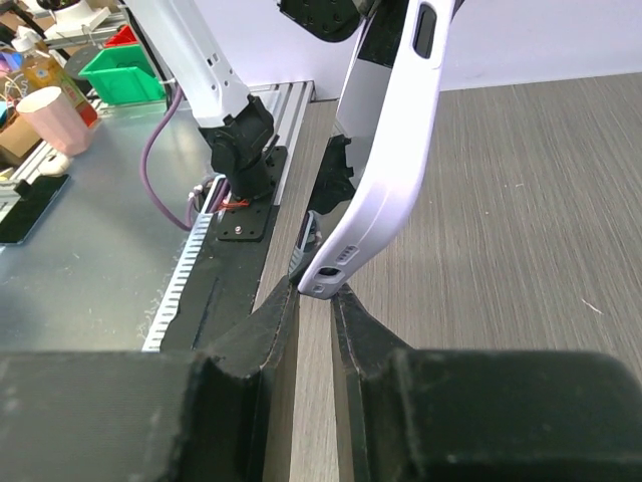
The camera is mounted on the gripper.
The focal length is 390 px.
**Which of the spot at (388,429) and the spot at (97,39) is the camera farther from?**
the spot at (97,39)

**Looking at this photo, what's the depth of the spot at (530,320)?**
41 cm

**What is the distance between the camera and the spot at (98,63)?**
87 cm

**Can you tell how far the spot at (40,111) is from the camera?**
69 cm

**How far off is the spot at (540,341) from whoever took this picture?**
39 cm

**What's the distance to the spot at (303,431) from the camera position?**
39 cm

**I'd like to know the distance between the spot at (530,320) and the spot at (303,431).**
26 cm

